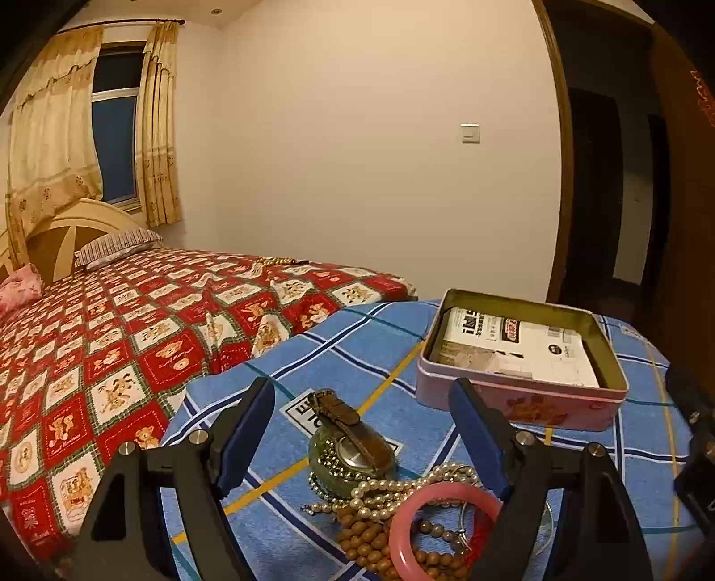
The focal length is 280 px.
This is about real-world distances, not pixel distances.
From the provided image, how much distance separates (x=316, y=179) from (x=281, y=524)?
1681 millimetres

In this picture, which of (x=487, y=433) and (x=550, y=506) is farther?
(x=550, y=506)

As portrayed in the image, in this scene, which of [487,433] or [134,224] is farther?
[134,224]

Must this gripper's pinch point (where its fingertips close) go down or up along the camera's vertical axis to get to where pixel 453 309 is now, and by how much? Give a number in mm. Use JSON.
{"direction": "up", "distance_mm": 33}

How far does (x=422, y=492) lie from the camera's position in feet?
0.413

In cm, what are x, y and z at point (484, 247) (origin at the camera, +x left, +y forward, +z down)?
(-61.0, 123.1, -29.9)

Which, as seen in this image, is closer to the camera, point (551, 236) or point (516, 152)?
point (516, 152)

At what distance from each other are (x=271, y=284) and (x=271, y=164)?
1.567 m

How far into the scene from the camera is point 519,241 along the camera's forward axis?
1.130 meters

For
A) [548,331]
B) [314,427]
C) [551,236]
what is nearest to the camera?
[314,427]

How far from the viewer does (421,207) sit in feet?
4.284

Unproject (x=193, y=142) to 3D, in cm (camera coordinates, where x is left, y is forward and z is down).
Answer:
(135.3, 162.6, -134.7)

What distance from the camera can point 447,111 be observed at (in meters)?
1.025

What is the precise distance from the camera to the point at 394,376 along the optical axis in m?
0.261

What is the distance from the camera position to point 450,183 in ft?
3.876

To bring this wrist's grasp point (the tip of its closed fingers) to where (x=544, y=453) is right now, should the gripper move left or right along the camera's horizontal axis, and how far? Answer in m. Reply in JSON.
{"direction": "right", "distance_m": 0.054}

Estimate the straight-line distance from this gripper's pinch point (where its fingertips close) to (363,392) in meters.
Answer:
0.121

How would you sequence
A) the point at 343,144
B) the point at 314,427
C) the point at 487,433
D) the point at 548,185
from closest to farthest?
the point at 487,433
the point at 314,427
the point at 548,185
the point at 343,144

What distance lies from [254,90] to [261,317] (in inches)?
78.22

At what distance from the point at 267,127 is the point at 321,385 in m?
1.919

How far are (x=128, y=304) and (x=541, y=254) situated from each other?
1.581 meters

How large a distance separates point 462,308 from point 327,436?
0.239 meters

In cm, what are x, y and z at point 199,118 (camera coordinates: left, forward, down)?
(132.1, 156.0, -155.4)

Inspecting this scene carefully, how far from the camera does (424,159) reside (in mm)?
1190

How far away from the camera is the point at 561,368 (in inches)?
9.52

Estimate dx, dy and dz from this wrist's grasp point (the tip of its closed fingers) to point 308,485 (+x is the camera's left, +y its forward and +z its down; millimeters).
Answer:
(35, 26, 86)

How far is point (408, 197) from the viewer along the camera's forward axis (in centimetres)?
131.3
